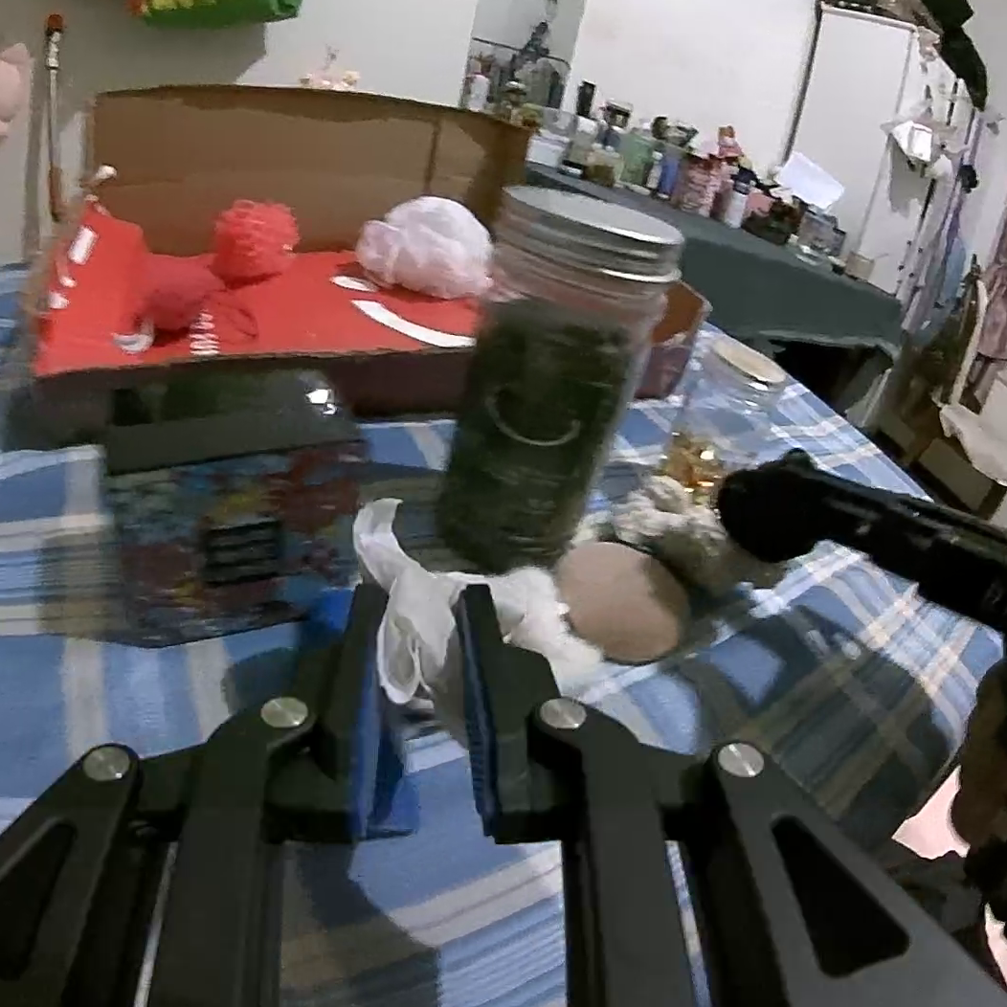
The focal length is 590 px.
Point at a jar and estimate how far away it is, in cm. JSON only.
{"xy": [587, 271], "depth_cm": 14.8}
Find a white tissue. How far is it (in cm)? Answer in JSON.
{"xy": [416, 642], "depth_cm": 11.6}
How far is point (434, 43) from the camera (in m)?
1.134
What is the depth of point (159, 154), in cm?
37.1
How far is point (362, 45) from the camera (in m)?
1.088
